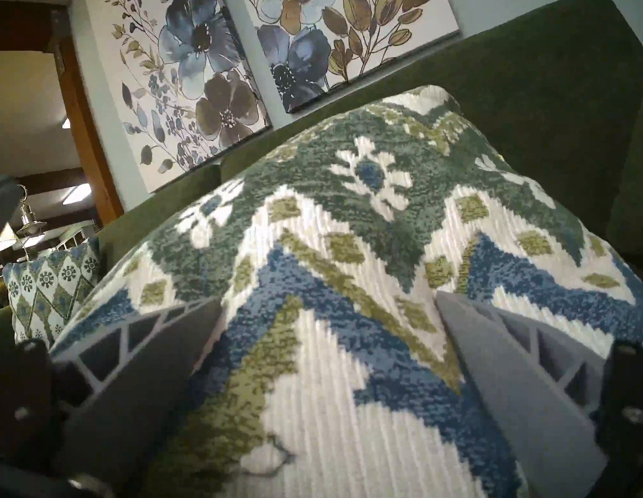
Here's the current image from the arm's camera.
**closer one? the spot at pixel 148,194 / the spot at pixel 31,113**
The spot at pixel 148,194

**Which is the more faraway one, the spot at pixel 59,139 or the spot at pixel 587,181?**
The spot at pixel 59,139

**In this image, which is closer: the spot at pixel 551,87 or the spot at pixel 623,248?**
The spot at pixel 623,248

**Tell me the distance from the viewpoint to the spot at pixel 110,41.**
4.3 ft

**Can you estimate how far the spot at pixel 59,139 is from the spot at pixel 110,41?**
9.1 ft

